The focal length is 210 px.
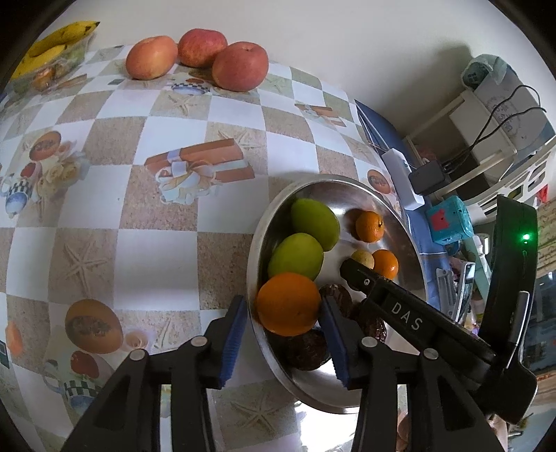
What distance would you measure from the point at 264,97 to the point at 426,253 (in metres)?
0.367

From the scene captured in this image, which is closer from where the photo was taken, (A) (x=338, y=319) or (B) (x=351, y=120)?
(A) (x=338, y=319)

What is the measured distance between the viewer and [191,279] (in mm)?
149

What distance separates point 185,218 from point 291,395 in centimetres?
17.4

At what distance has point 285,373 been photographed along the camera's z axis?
0.412 feet

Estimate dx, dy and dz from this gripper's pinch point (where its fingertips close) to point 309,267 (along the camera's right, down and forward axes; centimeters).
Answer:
(2.1, -1.8, 2.9)

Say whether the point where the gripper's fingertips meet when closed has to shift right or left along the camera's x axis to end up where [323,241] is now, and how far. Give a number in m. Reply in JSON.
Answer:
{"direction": "right", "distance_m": 0.036}

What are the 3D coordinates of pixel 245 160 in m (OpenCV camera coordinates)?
(-0.036, -0.084, 0.199)

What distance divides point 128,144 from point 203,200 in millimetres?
101

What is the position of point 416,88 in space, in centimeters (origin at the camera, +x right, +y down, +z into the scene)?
(35.2, -40.8, 36.1)

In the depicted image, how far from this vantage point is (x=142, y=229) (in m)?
0.142

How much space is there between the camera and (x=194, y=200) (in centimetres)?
16.8

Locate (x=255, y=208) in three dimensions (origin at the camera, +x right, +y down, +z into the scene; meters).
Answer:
(-0.024, -0.033, 0.193)

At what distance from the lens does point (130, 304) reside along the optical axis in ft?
0.399

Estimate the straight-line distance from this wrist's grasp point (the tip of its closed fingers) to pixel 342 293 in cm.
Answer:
6.6

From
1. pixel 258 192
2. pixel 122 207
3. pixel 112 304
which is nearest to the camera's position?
pixel 112 304

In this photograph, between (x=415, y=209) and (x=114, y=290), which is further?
(x=415, y=209)

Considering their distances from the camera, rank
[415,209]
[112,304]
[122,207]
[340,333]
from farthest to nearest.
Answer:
[415,209], [122,207], [112,304], [340,333]

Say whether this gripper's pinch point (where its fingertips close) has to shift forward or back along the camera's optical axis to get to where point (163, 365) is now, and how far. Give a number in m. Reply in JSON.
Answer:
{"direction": "back", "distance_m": 0.070}

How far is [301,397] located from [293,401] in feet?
0.127

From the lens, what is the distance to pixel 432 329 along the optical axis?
72 millimetres

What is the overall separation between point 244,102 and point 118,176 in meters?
0.182

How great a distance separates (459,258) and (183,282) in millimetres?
589

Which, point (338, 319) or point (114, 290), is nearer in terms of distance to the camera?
point (338, 319)

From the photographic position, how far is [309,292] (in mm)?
114

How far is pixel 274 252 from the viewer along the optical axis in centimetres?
16.2

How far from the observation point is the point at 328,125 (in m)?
0.299
